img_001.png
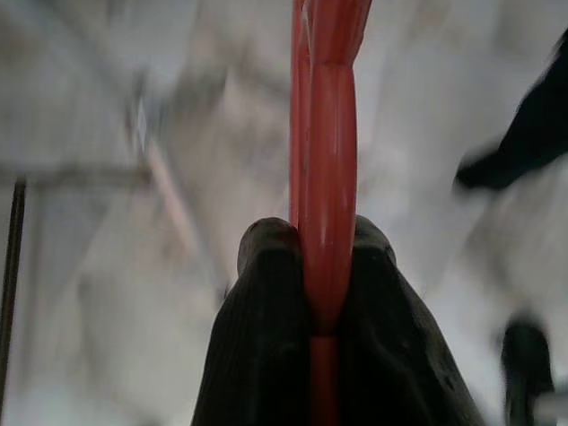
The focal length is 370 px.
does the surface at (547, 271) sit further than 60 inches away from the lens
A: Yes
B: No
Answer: B
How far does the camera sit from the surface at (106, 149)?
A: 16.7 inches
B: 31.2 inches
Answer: B
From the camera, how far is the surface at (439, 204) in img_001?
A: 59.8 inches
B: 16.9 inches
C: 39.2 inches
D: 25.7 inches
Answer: D
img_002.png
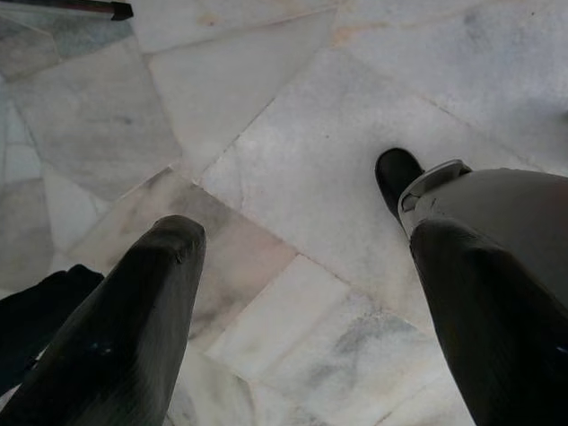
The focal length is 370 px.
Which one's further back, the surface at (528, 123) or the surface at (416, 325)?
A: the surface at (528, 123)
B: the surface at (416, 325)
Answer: B
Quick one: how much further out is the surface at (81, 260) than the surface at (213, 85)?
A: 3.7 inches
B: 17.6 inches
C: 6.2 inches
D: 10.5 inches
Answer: C
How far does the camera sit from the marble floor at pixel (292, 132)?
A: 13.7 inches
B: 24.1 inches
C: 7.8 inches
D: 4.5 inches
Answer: B
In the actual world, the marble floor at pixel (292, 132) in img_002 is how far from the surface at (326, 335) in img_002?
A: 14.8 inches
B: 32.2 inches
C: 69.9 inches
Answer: A
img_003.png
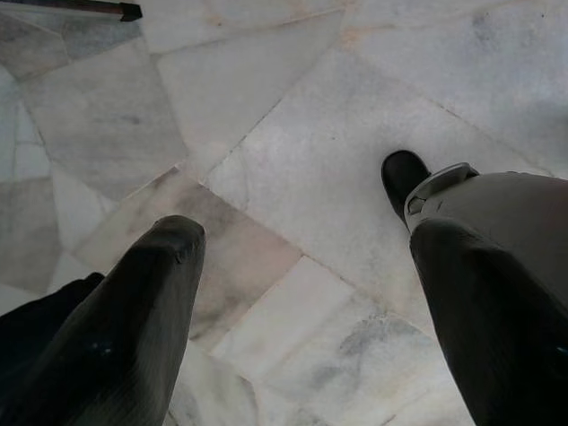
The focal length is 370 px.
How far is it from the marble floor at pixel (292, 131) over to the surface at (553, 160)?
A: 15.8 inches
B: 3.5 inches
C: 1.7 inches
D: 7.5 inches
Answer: A
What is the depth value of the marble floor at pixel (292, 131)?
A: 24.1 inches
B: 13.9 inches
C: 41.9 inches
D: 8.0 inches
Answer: A
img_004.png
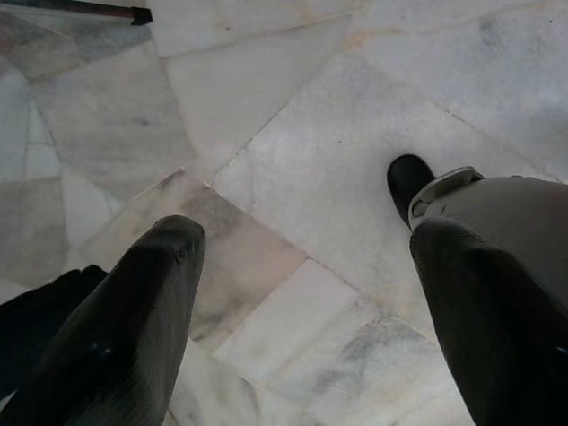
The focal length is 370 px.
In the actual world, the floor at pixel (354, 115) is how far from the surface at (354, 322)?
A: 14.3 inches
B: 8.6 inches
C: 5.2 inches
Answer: A
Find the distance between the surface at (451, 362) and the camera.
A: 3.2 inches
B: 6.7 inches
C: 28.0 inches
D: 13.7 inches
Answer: A
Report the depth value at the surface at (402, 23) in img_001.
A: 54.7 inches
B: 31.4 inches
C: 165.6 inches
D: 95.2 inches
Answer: B
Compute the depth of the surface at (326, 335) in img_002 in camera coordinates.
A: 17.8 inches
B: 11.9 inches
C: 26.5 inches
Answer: C
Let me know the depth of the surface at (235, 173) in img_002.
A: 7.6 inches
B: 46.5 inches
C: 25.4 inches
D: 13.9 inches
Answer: C
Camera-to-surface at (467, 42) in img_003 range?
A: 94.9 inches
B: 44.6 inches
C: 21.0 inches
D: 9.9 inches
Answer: C
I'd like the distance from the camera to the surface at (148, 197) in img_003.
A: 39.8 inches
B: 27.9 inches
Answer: B
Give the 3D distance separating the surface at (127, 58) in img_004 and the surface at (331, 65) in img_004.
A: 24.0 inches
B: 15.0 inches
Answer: B
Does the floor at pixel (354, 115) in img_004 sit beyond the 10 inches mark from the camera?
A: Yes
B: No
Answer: A
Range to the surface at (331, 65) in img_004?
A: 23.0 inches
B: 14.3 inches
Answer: A
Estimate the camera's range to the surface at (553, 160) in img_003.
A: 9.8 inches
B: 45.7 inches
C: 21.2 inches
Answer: C
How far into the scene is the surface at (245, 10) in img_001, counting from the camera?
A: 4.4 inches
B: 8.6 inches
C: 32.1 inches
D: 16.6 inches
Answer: C
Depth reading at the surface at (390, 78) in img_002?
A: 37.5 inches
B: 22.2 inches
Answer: B
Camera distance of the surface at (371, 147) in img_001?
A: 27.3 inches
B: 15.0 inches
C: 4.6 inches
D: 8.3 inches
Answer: A
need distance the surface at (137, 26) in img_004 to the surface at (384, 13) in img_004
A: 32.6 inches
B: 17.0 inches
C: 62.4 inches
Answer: B
